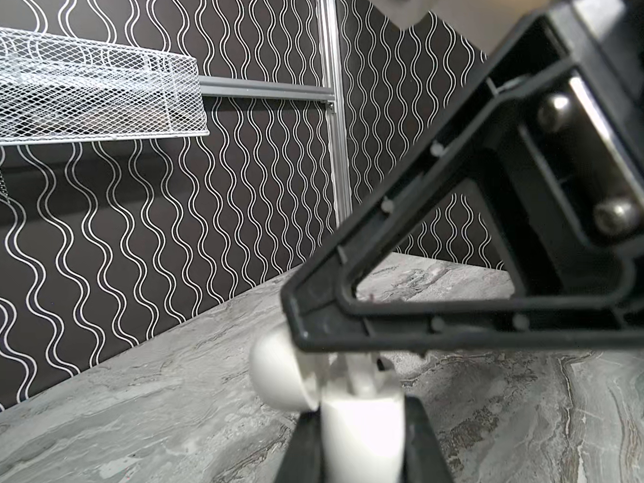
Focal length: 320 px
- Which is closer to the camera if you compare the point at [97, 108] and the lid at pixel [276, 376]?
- The lid at pixel [276, 376].
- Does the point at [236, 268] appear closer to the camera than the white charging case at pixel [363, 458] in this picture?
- Nope.
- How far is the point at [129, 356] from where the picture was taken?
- Approx. 56.0 centimetres.
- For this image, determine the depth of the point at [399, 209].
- Approx. 7.1 centimetres.
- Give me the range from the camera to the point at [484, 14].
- Approx. 9.4 centimetres.
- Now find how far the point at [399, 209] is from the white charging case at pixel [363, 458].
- Approx. 5.1 centimetres.
